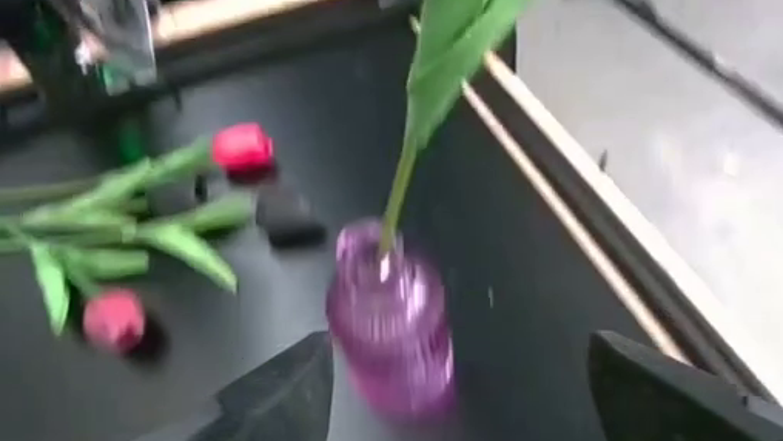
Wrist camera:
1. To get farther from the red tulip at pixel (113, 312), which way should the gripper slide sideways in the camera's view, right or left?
right
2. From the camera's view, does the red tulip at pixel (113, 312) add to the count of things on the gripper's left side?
yes
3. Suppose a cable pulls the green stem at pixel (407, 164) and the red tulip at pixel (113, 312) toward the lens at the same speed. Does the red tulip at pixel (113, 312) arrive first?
no
